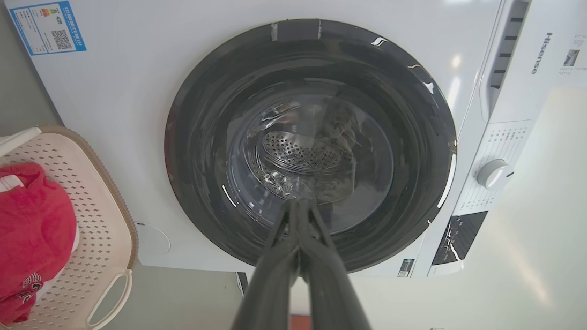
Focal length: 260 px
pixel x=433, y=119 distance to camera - 392 mm
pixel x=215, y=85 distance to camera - 396 mm
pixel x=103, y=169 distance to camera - 437 mm
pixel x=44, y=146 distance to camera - 384 mm
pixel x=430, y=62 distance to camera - 368 mm
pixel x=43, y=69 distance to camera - 430 mm
